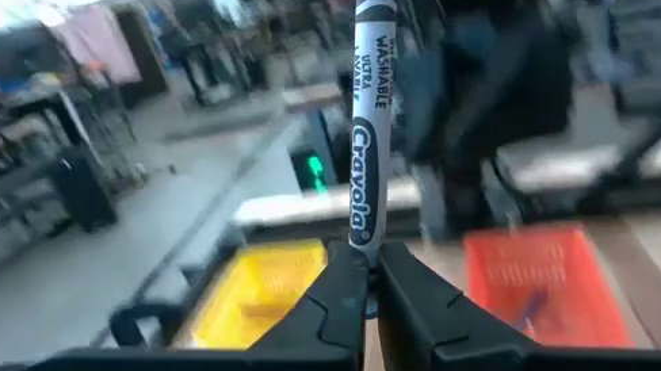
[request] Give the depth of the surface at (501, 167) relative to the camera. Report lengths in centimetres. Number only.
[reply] 62.7
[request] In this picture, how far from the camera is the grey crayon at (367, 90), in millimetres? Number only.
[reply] 96
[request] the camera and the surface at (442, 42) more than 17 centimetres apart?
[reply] Yes
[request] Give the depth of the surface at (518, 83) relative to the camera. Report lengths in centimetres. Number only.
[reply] 19.8
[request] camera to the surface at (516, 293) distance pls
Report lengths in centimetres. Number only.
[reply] 45.8
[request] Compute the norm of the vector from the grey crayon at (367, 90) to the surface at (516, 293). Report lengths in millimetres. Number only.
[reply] 429
